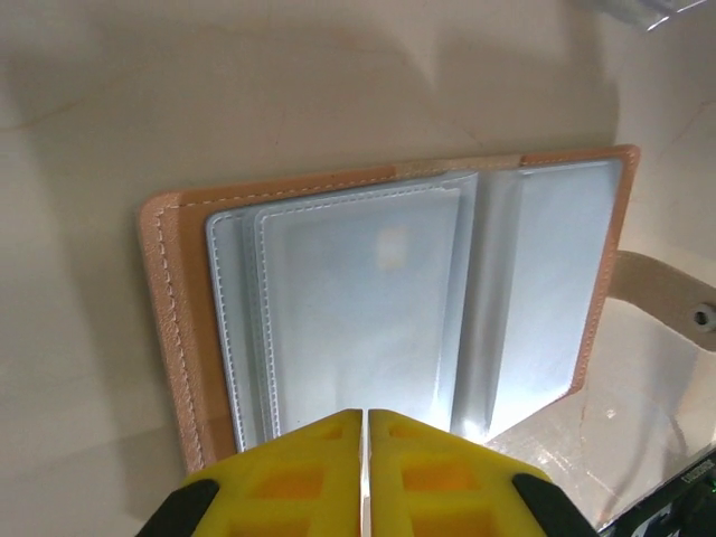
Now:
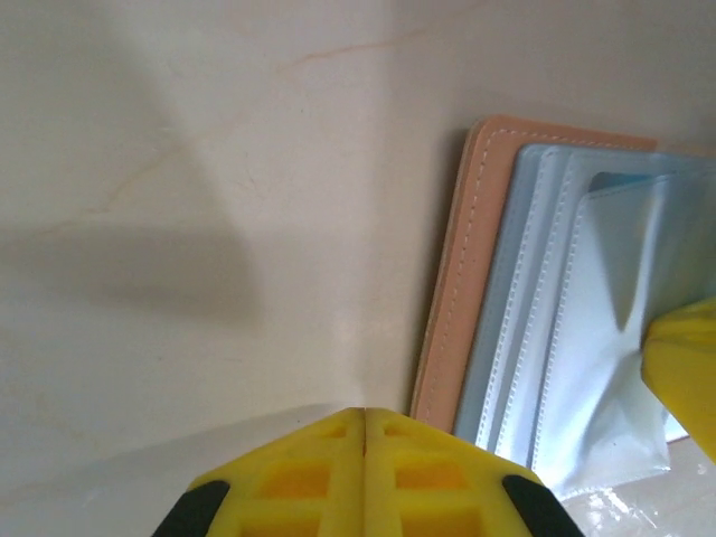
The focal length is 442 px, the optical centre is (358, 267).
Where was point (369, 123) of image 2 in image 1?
[31, 209]
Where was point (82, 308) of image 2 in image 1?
out of view
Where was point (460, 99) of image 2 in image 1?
[143, 165]
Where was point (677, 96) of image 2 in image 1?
[424, 116]
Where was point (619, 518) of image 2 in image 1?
hidden
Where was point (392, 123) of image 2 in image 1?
[61, 204]
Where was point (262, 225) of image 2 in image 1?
out of view
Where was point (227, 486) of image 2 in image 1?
on the gripper
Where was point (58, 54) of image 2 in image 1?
out of view
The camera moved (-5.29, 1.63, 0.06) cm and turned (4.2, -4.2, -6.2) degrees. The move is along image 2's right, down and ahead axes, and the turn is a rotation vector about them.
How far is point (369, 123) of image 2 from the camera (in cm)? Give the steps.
In image 1: (31, 209)
Lens distortion: small
With the camera's turn undone = (31, 209) rotated by (-4.2, 4.2, 6.2) degrees = (87, 212)
Disparity in x = 87 - 369 = -282 px
Pixels from centre = 87 - 358 = -271 px
Depth = (focal length * move right - pixels from centre * move ahead) / disparity = (442 * (-5.29) - (-271) * 0.06) / (-282) = (-2338.18 - (-16.26)) / (-282) = -2321.92 / (-282) = 8.2 cm
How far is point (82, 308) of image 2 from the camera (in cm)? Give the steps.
In image 1: out of view, so can't triangulate
Depth by eye: about 7.2 cm
